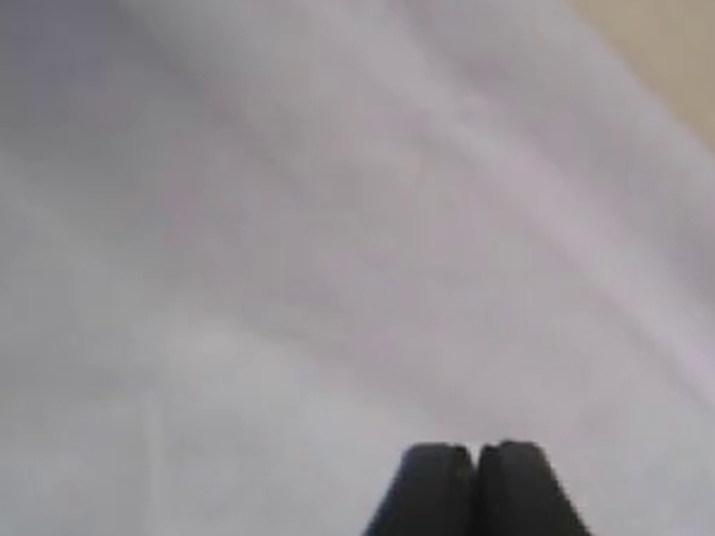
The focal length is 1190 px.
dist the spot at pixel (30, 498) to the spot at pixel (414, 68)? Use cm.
9.1 cm
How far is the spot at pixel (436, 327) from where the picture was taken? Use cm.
19.1 cm
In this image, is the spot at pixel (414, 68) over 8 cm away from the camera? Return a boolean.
true
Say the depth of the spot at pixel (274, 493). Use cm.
18.9 cm
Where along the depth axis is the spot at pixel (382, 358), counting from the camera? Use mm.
191 mm
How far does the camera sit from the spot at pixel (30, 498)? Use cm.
19.0 cm
